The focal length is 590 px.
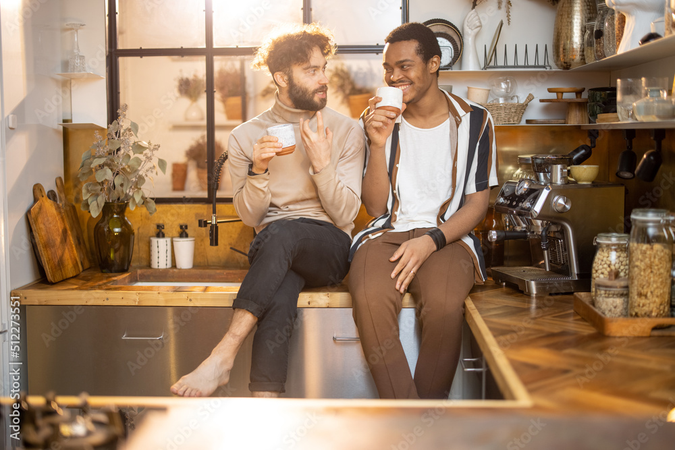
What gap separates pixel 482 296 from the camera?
6.64 feet

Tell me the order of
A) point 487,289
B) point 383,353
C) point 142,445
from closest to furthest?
point 142,445 < point 383,353 < point 487,289

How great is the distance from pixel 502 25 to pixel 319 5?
838 millimetres

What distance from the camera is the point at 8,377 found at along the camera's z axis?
2.19 m

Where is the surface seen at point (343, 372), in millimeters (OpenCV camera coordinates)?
(21, 542, 2162)

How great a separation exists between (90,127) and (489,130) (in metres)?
1.78

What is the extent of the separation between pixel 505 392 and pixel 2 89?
2.03 meters

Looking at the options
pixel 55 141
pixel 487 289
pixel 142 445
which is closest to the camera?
pixel 142 445

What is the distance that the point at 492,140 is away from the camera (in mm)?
2266

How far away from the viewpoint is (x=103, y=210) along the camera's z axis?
2.53m

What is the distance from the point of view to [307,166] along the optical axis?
2.30 meters

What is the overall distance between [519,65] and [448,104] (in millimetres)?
576

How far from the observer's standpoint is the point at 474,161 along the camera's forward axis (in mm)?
2232

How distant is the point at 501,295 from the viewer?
203 cm

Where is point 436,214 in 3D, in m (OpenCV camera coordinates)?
(0.38, -0.04, 2.23)

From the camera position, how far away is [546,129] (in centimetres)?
272

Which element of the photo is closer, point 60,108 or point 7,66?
point 7,66

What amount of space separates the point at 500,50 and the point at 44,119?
2028 millimetres

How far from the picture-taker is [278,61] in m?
2.29

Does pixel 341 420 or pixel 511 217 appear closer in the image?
pixel 341 420

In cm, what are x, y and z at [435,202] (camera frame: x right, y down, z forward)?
(37, -9, 223)

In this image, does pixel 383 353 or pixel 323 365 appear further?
pixel 323 365

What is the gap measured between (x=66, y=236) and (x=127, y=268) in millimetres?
286
